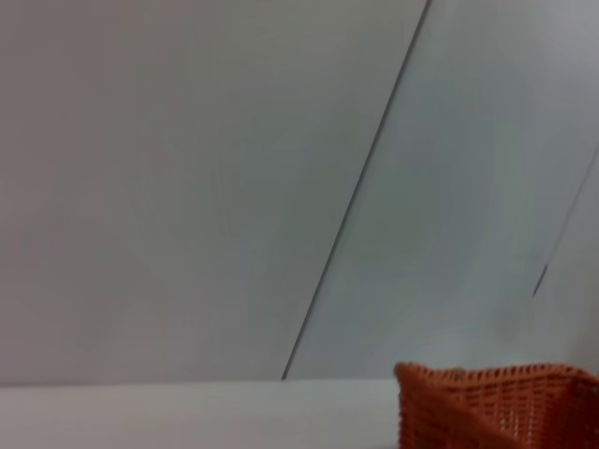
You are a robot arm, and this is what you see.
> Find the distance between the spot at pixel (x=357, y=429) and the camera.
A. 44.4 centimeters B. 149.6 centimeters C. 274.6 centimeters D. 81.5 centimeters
A
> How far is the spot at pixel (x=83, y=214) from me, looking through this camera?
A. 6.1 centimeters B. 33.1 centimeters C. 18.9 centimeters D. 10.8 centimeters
B
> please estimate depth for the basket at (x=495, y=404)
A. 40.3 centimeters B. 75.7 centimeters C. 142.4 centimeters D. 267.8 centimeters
A
